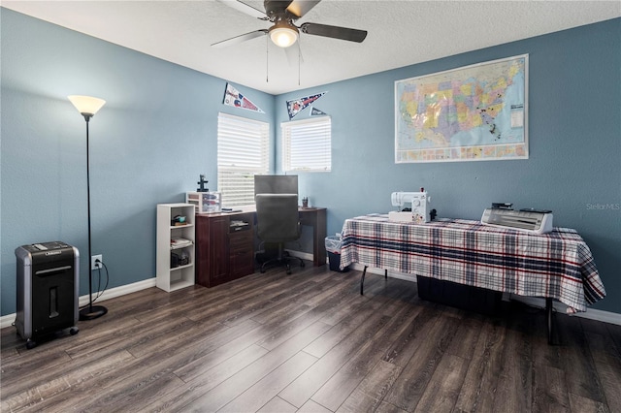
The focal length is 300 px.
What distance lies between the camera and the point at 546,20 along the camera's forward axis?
8.41 feet

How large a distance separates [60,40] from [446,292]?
4231 mm

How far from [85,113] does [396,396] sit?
10.3 feet

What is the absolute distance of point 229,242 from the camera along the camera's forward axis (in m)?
3.56

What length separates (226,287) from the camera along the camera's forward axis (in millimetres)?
3367

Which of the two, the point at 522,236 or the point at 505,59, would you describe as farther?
the point at 505,59

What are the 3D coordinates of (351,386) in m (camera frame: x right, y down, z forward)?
(0.24, 1.04, 1.73)

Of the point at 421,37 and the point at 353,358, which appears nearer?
the point at 353,358

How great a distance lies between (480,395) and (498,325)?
105 centimetres

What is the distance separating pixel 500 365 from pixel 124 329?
2.75 metres

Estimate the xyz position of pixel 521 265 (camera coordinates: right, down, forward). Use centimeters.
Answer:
(162, 45, 229)

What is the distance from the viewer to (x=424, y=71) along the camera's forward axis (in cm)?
346

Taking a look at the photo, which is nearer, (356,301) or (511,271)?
(511,271)

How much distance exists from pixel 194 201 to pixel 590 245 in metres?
3.97

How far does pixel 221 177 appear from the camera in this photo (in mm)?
4145

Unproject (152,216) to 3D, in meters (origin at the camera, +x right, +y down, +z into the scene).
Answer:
(-1.77, 0.11, 3.36)

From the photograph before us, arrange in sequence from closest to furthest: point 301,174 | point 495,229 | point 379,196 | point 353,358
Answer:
point 353,358
point 495,229
point 379,196
point 301,174

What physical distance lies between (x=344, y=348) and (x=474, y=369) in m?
0.83

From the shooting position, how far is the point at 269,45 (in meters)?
3.05

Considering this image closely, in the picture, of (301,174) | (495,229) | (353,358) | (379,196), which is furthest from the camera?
(301,174)

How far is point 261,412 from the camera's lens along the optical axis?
4.98 ft

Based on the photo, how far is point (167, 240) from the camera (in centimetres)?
323

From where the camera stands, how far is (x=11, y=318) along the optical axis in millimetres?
2457
